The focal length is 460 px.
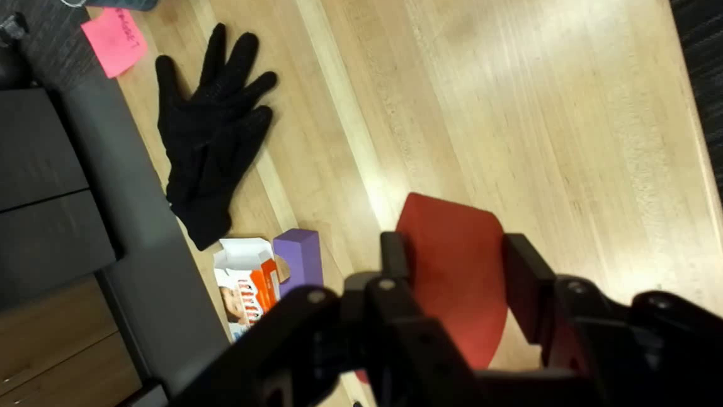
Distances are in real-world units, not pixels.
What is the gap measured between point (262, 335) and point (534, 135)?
13.55 inches

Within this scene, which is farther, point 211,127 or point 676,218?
point 211,127

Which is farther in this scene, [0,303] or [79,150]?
[79,150]

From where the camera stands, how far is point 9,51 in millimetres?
2604

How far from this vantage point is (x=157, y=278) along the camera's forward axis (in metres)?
2.434

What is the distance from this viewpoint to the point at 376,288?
0.401ft

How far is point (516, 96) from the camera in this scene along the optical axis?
38.8cm

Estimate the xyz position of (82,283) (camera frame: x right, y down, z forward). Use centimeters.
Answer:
(-149.5, 42.9, 251.5)

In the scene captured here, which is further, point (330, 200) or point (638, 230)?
point (330, 200)

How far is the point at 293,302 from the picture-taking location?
0.377ft

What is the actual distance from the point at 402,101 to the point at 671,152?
0.737ft

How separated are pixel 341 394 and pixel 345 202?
10.32 inches

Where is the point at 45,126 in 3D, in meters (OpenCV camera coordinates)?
(-1.613, -0.390, 2.409)

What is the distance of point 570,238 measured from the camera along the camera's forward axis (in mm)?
399

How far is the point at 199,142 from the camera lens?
53.2 cm

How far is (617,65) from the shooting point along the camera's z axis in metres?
0.347

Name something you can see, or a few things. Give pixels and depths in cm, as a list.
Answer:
- black glove (205, 143): 52.0 cm
- orange-white box (249, 287): 57.9 cm
- purple block (308, 257): 52.0 cm

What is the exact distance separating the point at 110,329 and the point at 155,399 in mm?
481
